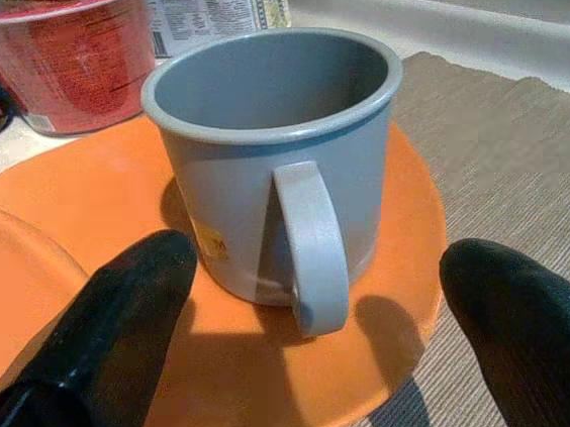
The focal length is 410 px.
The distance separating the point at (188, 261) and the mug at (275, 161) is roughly 1.3 inches.
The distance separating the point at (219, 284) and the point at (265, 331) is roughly 1.1 inches.
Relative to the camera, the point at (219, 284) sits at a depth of 6.5 inches.
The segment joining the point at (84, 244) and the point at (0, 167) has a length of 5.4 inches.
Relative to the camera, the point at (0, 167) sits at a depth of 10.9 inches.
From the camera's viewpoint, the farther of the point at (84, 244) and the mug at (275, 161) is the point at (84, 244).
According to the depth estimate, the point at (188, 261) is 3.9 inches from the camera.
